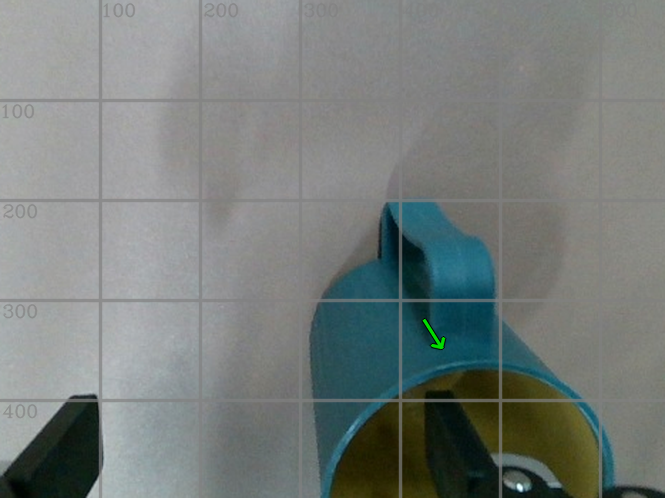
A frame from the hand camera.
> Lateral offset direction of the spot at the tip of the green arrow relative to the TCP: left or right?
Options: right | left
right
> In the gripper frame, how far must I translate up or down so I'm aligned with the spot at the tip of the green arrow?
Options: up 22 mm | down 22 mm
up 22 mm
